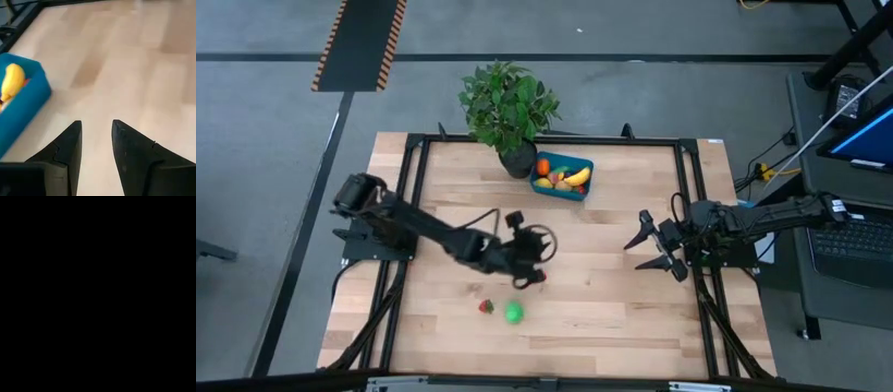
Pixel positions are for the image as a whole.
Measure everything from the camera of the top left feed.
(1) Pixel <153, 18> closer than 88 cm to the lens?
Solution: yes
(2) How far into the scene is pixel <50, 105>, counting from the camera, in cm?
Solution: ~31.3 cm
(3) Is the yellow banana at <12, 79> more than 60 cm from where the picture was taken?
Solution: no
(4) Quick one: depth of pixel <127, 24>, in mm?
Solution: ~402 mm
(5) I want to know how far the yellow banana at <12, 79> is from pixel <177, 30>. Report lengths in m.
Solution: ~0.320 m
